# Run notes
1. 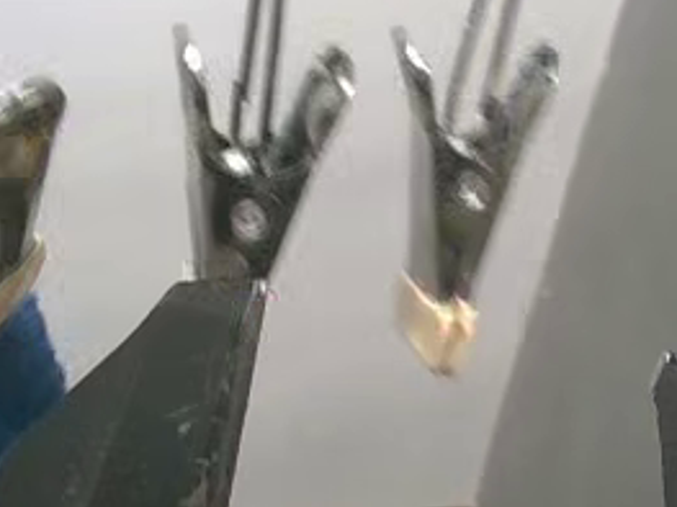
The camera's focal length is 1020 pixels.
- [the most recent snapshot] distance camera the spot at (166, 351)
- 82 millimetres
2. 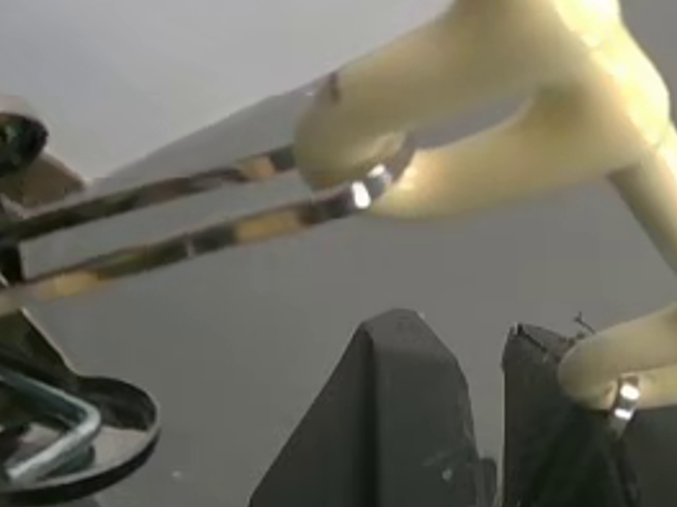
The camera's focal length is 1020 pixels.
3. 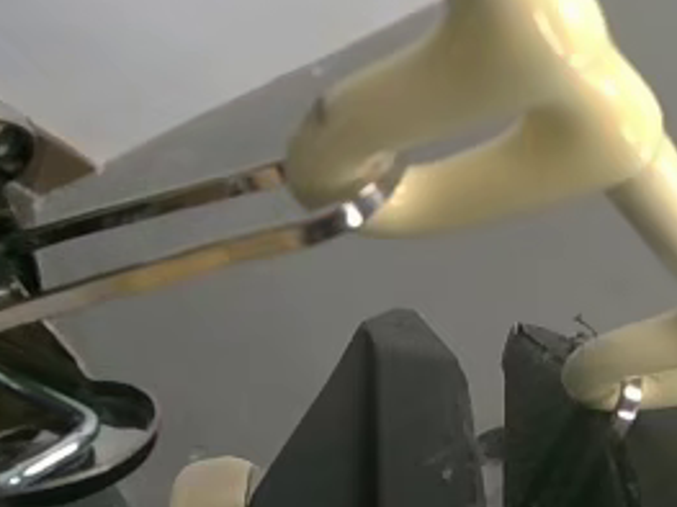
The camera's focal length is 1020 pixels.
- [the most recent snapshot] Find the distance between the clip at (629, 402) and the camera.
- 77 millimetres
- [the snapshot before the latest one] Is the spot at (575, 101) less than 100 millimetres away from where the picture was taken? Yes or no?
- yes
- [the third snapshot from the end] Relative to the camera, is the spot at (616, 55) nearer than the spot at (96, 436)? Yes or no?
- no
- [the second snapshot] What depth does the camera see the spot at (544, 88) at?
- 69 millimetres
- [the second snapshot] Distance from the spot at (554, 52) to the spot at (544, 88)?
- 3 millimetres
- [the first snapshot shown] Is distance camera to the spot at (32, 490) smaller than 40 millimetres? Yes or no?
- no
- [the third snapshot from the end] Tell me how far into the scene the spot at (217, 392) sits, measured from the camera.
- 78 millimetres
